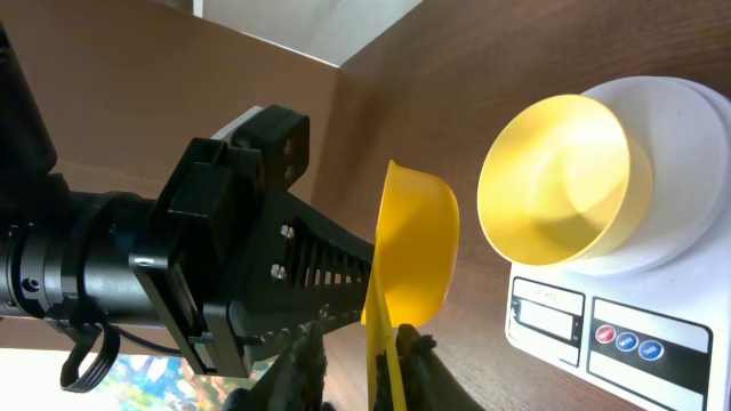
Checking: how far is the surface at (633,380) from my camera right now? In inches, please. about 9.4in
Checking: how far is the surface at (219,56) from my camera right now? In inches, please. about 35.4in
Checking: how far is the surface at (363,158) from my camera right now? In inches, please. about 29.2in
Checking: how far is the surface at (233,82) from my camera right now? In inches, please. about 35.9in
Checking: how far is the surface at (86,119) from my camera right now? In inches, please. about 31.7in
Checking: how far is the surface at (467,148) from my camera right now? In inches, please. about 18.2in
